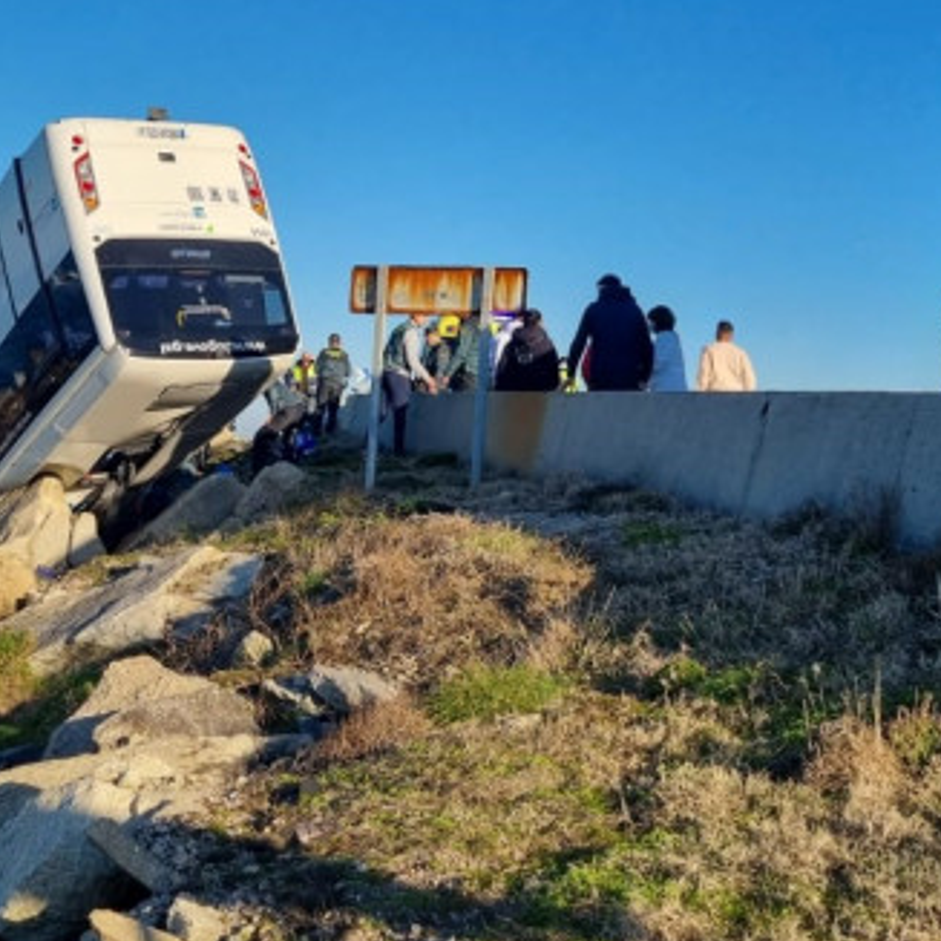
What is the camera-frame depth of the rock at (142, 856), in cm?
473.8
